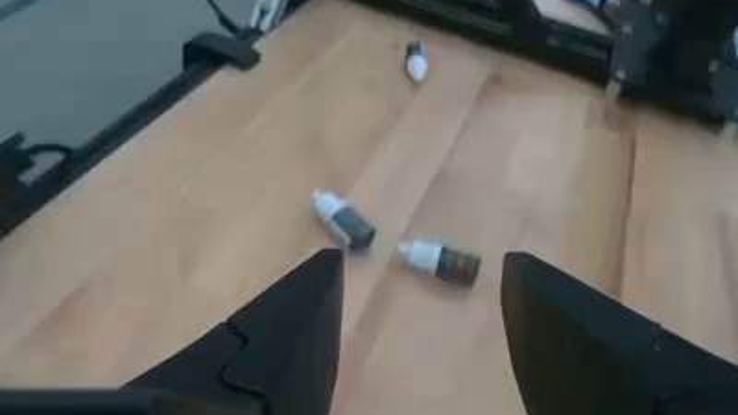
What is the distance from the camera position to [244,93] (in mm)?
463

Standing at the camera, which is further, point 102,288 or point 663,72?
point 663,72

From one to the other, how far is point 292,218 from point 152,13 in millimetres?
1939

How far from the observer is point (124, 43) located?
189.4 centimetres

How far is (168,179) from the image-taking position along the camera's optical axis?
0.383m

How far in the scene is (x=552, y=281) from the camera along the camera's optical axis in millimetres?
90

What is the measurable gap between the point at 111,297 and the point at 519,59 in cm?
42.1

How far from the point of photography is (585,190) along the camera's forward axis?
1.444 feet

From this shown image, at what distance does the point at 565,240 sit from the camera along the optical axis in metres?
0.398

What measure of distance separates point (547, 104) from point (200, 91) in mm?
293

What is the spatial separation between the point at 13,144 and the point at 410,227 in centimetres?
23.5

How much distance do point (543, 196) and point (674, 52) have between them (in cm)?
22.3

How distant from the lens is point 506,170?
442 mm

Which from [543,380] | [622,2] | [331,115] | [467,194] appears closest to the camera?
[543,380]

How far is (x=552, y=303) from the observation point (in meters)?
0.082

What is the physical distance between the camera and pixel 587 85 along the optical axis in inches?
21.74

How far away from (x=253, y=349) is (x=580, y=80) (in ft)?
1.811

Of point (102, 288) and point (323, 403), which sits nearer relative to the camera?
point (323, 403)

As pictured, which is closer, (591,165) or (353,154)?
(353,154)

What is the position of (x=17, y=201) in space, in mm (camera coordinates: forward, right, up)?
(340, -198, 3)

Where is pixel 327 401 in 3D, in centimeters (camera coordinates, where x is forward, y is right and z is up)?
(9.2, -0.6, -2.9)

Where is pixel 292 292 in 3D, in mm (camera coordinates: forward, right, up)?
(86, -11, -12)

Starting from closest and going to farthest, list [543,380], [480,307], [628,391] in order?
1. [628,391]
2. [543,380]
3. [480,307]
